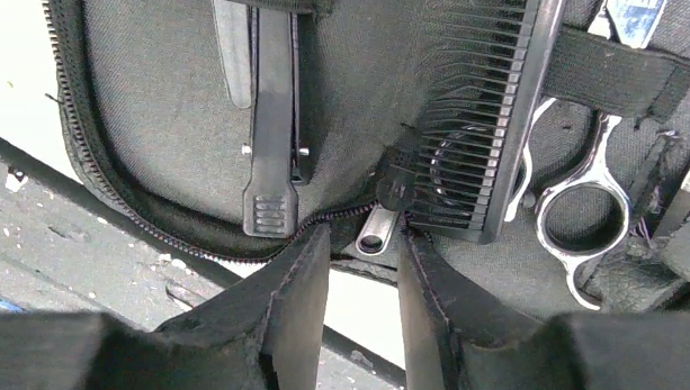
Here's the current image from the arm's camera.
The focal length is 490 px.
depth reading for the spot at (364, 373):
19.0 cm
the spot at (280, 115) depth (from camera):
12.2 cm
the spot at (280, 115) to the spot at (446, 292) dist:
6.1 cm
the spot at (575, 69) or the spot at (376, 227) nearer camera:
The spot at (575, 69)
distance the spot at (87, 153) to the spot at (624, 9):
14.0 cm
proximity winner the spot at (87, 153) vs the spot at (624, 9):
The spot at (624, 9)
